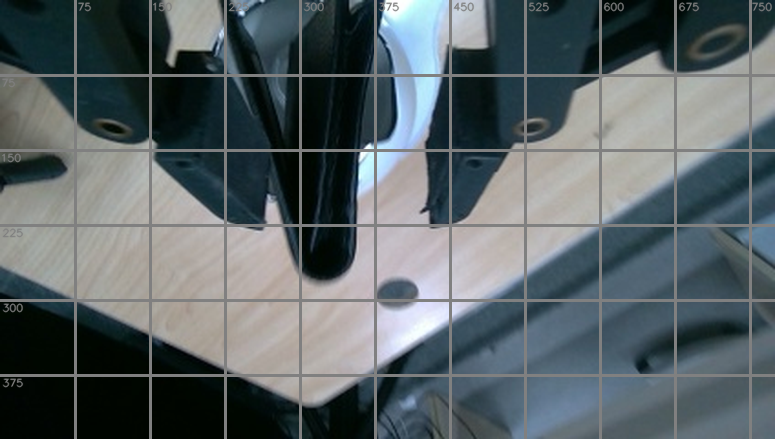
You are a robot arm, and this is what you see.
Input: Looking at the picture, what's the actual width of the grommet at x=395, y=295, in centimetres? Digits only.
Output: 4.7
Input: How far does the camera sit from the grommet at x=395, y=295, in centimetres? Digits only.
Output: 45.7
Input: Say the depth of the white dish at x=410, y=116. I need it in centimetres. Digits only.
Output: 23.9
